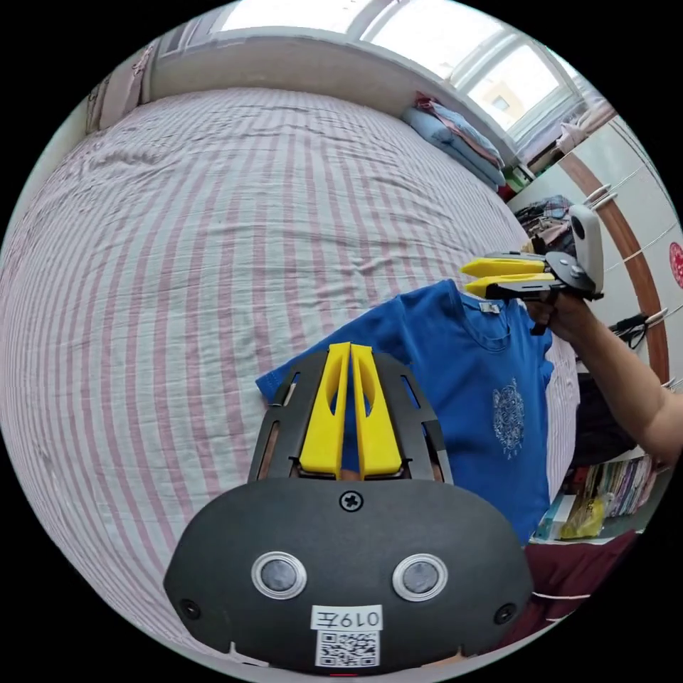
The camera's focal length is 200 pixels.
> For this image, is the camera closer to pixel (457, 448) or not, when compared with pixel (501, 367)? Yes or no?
Yes.
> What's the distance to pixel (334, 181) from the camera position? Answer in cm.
Approx. 28.6 centimeters.
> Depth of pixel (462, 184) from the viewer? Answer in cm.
Approx. 53.9 centimeters.
